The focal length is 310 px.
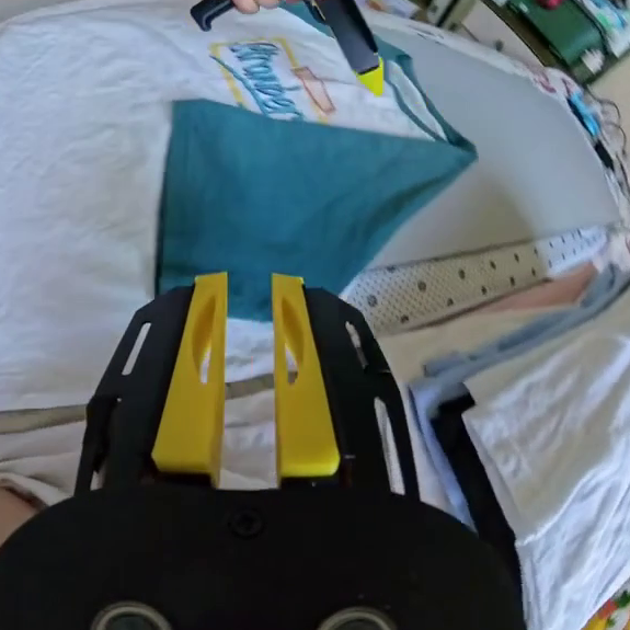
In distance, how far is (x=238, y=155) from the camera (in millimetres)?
319

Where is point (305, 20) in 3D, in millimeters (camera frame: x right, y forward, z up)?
(11, 422, 547)

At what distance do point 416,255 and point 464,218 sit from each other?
135 mm

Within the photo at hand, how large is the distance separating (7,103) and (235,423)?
502mm

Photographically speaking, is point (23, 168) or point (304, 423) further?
point (23, 168)

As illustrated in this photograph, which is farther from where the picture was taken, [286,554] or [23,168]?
[23,168]

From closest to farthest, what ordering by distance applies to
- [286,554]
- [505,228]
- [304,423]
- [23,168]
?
[286,554]
[304,423]
[23,168]
[505,228]

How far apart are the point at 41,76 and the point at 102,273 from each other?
1.095 ft

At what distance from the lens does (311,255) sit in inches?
13.09

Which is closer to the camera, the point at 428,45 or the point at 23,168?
the point at 23,168

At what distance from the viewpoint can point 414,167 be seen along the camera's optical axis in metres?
0.418

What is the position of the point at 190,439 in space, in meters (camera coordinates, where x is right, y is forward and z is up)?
(-0.027, 0.063, -0.029)

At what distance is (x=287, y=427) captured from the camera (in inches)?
2.73

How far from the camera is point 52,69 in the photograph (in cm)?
23.7

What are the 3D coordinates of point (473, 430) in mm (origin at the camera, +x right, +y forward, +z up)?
(142, 250, -100)

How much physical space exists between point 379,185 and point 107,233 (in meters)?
0.332

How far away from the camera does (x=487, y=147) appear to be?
53.6 centimetres

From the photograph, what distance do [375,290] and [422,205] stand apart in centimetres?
15.4

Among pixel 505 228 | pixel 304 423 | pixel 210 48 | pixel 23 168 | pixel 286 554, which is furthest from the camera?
pixel 505 228

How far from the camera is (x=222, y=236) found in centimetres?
29.8

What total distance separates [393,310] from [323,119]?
272mm

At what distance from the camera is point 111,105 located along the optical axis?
0.885 ft

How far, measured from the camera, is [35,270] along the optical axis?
0.222m
